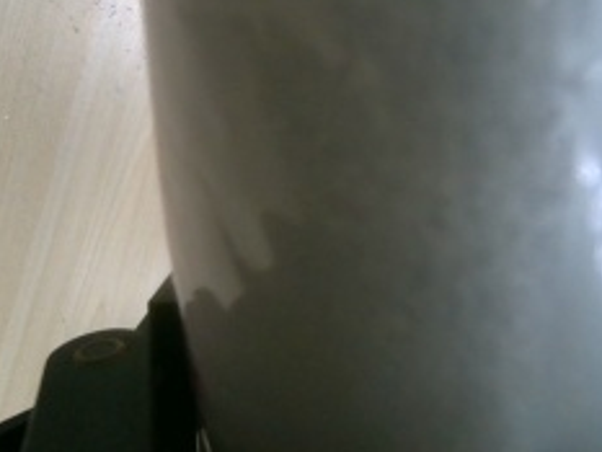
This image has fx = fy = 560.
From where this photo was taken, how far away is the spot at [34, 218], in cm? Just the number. 25.0
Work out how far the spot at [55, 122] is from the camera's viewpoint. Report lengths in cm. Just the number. 23.5
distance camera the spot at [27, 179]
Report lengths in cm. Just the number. 23.5
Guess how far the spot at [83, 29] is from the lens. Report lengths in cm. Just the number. 22.3
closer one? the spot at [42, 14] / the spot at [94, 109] spot at [42, 14]
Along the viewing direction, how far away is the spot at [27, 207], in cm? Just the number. 24.3
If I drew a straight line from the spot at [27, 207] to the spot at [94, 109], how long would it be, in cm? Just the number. 4.9
